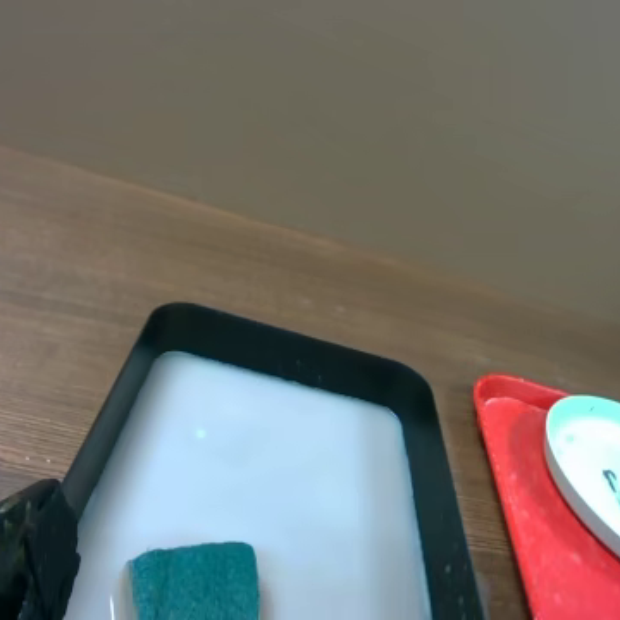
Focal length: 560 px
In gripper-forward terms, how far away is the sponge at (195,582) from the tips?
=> Around 7.4 cm to go.
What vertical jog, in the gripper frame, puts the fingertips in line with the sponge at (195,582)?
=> Go 11.4 cm down.
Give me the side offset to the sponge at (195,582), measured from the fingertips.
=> Roughly 6.1 cm left for the sponge at (195,582).
